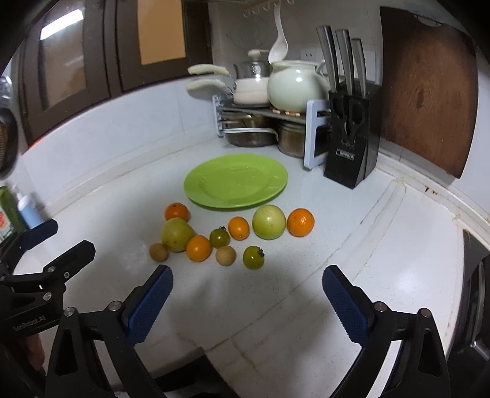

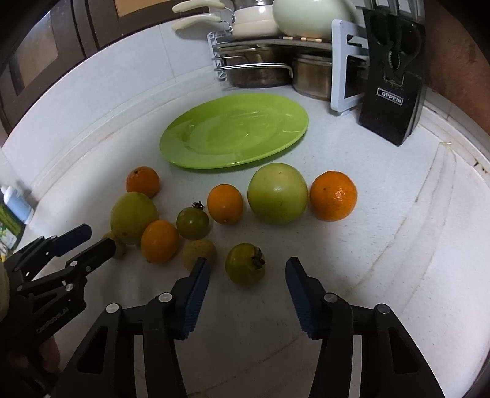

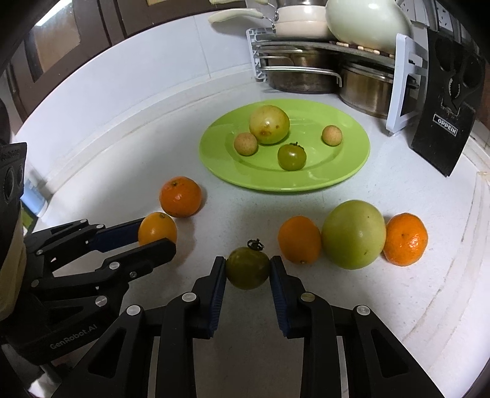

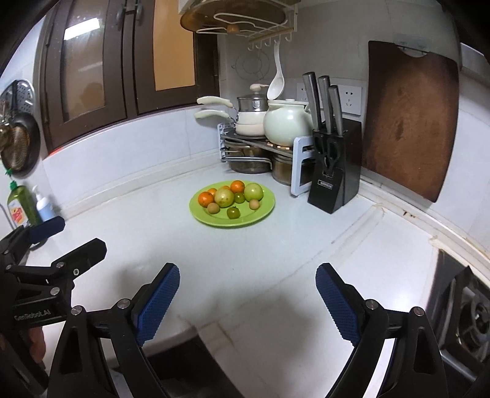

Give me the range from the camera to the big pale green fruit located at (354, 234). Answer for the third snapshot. Close to 10.4 centimetres.
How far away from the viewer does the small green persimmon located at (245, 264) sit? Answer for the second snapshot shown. It's about 12.0 centimetres away.
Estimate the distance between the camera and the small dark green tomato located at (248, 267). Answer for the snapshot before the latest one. I'd estimate 10.8 centimetres.
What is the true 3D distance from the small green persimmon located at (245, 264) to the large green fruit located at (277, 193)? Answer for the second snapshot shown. Straight line: 5.5 centimetres.
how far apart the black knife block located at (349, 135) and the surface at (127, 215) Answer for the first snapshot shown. Approximately 49.0 centimetres.
